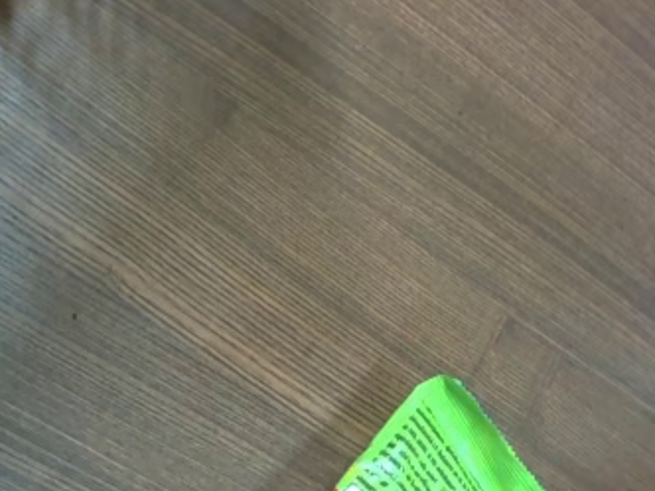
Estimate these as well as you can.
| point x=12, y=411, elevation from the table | 0 mm |
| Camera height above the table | 263 mm |
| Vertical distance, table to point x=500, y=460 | 23 mm |
